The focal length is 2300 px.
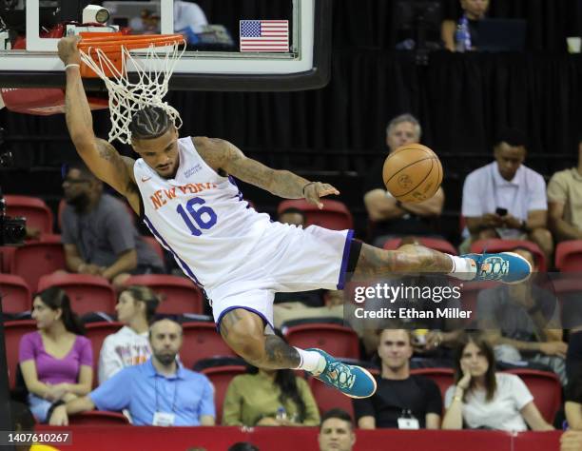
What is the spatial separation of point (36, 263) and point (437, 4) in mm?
4164

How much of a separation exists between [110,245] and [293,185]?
250 inches

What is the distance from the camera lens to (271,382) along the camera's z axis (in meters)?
14.5

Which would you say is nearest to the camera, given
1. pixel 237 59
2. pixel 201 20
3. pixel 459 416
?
pixel 237 59

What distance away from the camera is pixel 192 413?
1446 cm

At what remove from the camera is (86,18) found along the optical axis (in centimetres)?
1123

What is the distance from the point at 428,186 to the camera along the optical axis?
1089cm

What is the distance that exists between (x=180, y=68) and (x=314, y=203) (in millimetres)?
1204

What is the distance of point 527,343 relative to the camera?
1573 cm

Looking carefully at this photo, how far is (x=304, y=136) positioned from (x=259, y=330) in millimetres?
8193

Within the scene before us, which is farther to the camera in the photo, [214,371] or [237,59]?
[214,371]

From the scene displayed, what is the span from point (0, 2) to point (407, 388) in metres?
4.42

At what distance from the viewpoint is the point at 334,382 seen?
11123 mm

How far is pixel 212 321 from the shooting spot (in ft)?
52.1

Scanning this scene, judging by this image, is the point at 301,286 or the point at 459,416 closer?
the point at 301,286

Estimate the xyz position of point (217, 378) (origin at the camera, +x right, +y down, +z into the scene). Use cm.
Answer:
(-48, 100, 1508)

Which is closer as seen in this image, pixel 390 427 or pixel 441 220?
pixel 390 427

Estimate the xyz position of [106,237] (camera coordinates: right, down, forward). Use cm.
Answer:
(-133, 9, 1663)

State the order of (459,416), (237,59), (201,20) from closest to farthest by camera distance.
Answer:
(237,59) < (459,416) < (201,20)

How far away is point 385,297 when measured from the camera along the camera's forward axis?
43.4 ft

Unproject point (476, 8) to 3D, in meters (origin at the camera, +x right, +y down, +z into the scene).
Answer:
(1.54, -1.80, 19.04)

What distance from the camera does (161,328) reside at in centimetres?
1447

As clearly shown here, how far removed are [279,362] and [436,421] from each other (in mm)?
3833
